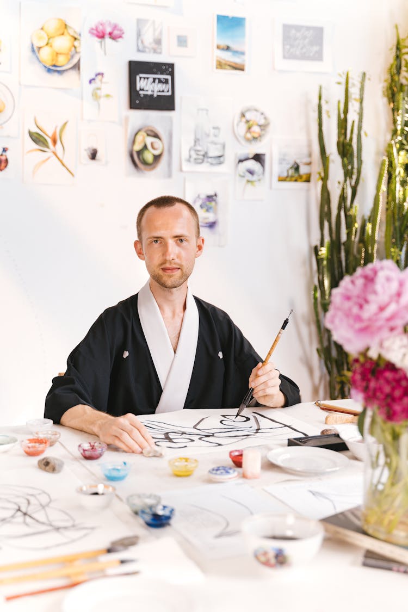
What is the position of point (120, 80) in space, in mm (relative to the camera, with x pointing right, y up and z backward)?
(-401, 1082, -3150)

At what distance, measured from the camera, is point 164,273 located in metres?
2.26

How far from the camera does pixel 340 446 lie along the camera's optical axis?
5.28 feet

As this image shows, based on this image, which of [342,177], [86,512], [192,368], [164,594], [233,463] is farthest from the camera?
[342,177]

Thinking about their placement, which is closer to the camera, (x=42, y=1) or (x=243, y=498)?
(x=243, y=498)

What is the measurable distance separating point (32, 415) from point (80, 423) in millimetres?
1476

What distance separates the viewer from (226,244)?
3387mm

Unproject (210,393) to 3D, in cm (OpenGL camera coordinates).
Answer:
(2, -31, -230)

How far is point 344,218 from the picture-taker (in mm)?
3537

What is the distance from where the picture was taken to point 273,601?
90cm

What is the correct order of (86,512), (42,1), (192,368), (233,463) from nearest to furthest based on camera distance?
1. (86,512)
2. (233,463)
3. (192,368)
4. (42,1)

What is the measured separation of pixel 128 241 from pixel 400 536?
95.0 inches

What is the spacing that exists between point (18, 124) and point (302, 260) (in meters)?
1.59

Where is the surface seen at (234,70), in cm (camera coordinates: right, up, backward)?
(16, 119, -332)

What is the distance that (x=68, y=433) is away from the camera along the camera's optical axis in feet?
5.72

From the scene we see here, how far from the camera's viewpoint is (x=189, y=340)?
89.5 inches

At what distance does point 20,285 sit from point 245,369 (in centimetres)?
127

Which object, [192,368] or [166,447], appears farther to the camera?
[192,368]

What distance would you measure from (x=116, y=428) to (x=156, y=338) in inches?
26.7

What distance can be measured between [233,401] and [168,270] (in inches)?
20.6

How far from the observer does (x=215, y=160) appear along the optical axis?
3.34m

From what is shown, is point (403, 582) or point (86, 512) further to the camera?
point (86, 512)

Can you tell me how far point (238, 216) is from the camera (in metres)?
3.40
